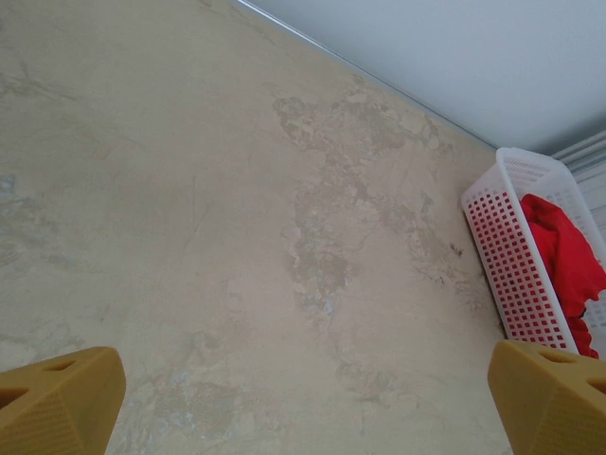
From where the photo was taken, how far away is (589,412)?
6.3 centimetres

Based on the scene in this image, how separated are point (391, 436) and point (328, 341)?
12.5cm

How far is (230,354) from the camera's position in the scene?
0.34 metres

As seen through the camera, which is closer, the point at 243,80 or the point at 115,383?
the point at 115,383

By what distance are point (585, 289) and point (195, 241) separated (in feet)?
1.87

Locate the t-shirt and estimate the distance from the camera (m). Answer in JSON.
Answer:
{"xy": [566, 248], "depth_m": 0.565}

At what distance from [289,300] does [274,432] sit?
123mm

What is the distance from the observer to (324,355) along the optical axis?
38.9 cm

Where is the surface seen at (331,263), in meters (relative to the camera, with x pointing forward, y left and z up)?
(0.440, -0.039, -0.045)

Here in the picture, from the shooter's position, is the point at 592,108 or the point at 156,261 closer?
the point at 156,261

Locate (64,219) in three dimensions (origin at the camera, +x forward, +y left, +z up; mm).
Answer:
(304, 195, 5)

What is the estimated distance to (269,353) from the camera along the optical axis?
0.36 metres

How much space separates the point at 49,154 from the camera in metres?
0.32

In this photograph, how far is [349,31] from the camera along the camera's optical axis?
64.9cm

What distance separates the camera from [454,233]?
0.60 meters

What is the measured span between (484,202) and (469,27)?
30.9 centimetres

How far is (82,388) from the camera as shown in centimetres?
7.9
